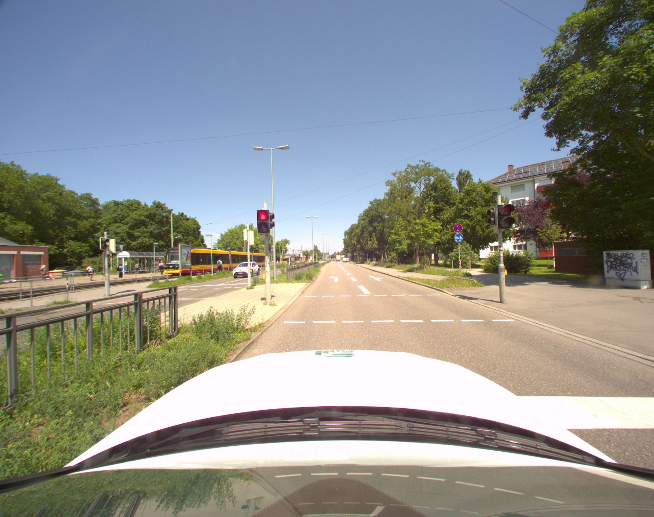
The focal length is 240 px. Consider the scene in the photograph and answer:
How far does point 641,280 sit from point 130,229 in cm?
6665

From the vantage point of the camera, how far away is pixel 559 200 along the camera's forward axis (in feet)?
40.1

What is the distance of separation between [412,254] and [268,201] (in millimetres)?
38636

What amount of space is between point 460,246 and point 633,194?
55.0ft

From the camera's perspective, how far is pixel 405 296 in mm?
9289

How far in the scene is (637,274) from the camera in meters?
8.85

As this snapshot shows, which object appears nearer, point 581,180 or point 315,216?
point 581,180

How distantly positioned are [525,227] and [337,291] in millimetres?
29844

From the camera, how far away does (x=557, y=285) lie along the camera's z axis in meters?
10.3

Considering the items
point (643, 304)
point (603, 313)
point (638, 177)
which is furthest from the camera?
point (638, 177)

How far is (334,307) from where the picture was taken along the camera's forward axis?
24.7 feet

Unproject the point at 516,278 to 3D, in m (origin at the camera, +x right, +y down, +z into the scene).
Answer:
(10.13, 1.15, 13.42)

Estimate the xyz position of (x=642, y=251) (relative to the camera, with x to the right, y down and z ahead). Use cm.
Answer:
(1294, -25, 1018)

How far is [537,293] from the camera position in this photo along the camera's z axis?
336 inches

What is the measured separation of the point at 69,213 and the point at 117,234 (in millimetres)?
35120

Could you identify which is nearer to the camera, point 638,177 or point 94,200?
point 638,177

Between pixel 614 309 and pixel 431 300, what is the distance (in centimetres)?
433

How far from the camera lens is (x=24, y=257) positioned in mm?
22432

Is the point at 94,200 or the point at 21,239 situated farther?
the point at 94,200

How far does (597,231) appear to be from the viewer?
11.4 meters

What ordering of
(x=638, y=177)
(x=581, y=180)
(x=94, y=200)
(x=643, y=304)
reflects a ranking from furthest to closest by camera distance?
(x=94, y=200)
(x=581, y=180)
(x=638, y=177)
(x=643, y=304)

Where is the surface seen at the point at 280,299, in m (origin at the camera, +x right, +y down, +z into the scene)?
(-1.86, 1.53, 8.91)

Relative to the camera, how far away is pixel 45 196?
54.8 metres
